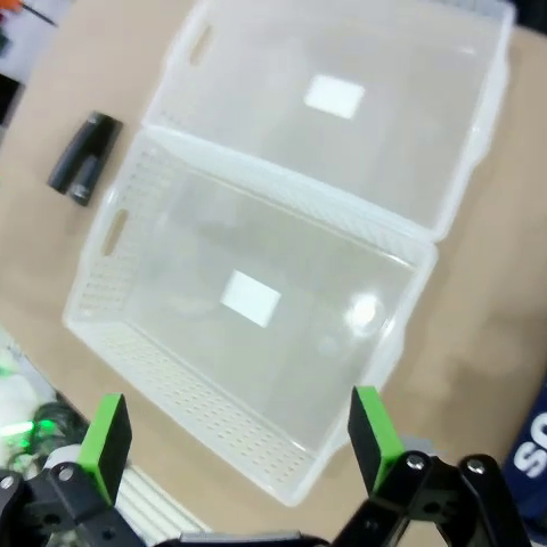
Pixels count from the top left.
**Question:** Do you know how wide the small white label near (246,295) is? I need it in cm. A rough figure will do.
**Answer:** Approximately 3 cm.

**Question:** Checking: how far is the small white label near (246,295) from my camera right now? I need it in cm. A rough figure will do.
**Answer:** 39 cm from the camera.

